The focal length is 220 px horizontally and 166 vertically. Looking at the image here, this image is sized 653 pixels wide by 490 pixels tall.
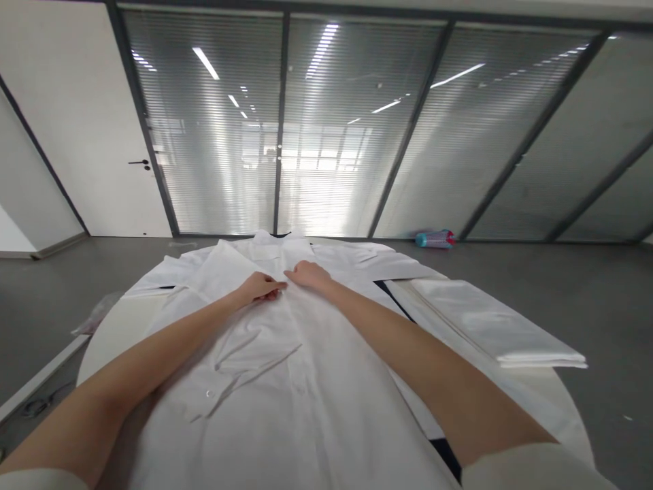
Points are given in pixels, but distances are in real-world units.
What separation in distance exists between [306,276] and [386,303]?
0.623 feet

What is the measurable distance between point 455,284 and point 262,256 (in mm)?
481

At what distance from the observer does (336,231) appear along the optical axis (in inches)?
112.43

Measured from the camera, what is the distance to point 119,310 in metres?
0.343

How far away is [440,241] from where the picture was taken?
2.696 meters

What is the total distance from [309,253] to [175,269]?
0.379m

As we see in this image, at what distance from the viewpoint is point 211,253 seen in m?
0.562

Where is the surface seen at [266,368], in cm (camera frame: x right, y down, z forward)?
(-8.6, 23.9, 30.1)

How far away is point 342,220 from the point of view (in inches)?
122.49

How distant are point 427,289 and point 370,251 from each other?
0.700ft

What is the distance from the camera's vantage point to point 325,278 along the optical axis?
0.436m

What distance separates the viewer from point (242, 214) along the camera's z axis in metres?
4.472

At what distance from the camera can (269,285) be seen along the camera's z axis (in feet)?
1.463

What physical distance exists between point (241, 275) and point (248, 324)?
18.5 cm

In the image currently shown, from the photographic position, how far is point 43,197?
144.2cm

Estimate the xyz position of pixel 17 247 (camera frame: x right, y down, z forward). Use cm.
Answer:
(-282.2, 3.6, 138.4)

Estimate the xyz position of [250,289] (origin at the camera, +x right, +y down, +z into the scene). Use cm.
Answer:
(-14.6, 11.5, 39.3)
